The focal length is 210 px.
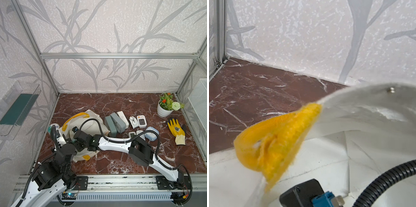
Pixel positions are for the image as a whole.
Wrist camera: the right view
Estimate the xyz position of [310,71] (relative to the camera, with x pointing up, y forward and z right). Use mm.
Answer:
(88, 683, -13)

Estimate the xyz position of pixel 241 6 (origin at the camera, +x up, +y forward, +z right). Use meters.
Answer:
(0.264, 0.599, -0.202)

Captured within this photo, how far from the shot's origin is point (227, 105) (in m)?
0.474

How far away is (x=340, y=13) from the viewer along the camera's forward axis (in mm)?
614

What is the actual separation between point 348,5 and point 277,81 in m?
0.246

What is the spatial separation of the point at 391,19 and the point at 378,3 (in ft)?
0.165

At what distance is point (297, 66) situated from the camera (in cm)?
68.2

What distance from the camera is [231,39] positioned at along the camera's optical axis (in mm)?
650

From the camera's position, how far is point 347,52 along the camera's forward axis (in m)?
0.667

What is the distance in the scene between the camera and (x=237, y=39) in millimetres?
650

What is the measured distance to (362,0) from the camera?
598 mm

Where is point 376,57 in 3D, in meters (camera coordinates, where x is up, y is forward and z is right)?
(0.114, 0.673, 0.156)

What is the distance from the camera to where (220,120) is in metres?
0.434

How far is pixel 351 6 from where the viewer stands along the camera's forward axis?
60.6cm

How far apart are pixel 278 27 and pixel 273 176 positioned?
0.603 meters
